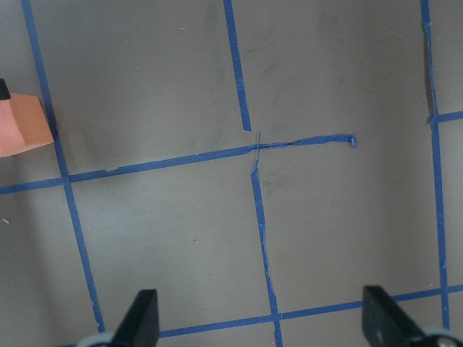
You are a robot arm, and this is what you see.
The approach-axis offset between the TCP and the orange block at (x=24, y=130) is 23 cm.
The horizontal and vertical correction to target the orange block at (x=24, y=130) is 25 cm left and 8 cm up.
